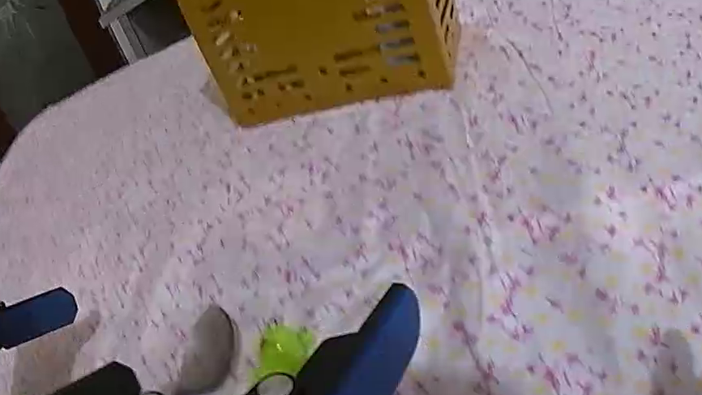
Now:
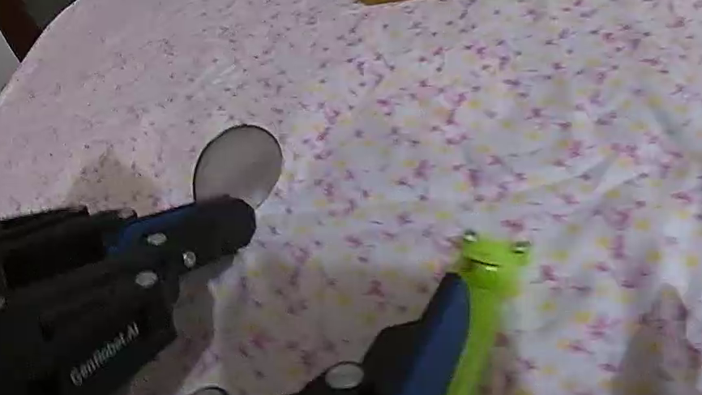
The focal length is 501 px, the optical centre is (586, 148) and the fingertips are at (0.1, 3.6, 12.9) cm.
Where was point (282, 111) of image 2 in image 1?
[175, 225]
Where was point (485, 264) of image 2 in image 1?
[276, 346]
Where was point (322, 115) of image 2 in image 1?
[200, 229]
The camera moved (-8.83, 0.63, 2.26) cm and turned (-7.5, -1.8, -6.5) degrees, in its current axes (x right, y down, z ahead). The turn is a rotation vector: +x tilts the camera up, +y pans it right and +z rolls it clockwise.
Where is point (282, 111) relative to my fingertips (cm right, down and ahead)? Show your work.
Same point in image 1: (175, 225)
Lens distortion: too large to triangulate
Depth by eye ~ 19.5 cm
Right of the camera ~ -13.7 cm
Down from the camera ~ -1.7 cm
From the fingertips = (right, down, depth) - fingertips = (-13.7, -1.7, 19.5) - (0.1, 3.6, 12.9) = (-13.8, -5.3, 6.6) cm
Would the fingertips close on that exact spot? no
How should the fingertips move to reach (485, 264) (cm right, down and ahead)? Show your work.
Same point in image 1: (276, 346)
Lens distortion: too large to triangulate
Depth by eye ~ 13.7 cm
Right of the camera = (x - centre x) * depth / focal length = (485 - 586) * 13.7 / 501 = -2.8 cm
Down from the camera = (y - centre y) * depth / focal length = (264 - 148) * 13.7 / 501 = 3.2 cm
From the fingertips = (right, down, depth) - fingertips = (-2.8, 3.2, 13.7) - (0.1, 3.6, 12.9) = (-2.9, -0.4, 0.8) cm
Would the fingertips close on that exact spot? maybe
